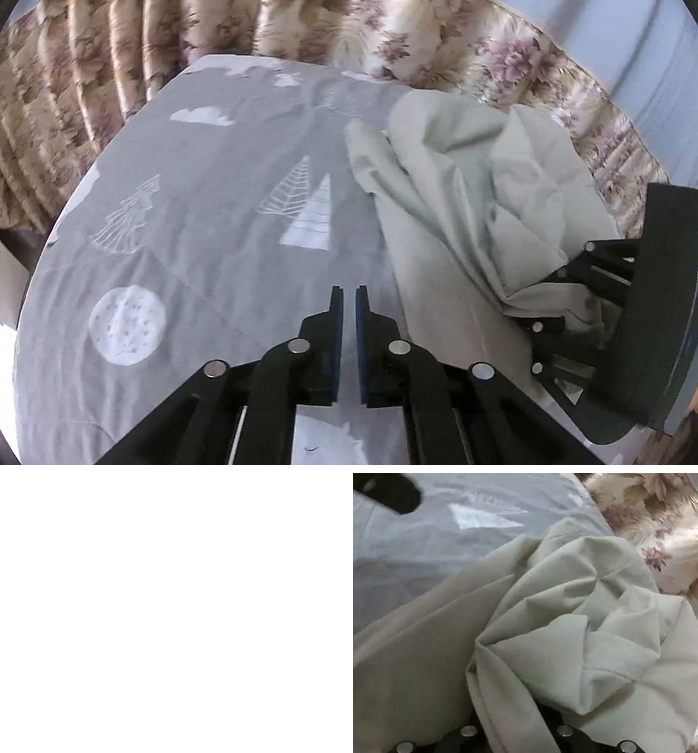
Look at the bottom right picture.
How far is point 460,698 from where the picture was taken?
9.0 centimeters
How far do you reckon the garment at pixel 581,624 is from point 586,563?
6.5 centimeters
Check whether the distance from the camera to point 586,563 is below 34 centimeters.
yes
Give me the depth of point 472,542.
17.2 centimeters
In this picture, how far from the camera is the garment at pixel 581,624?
10.3 centimeters
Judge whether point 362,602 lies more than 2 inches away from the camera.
yes
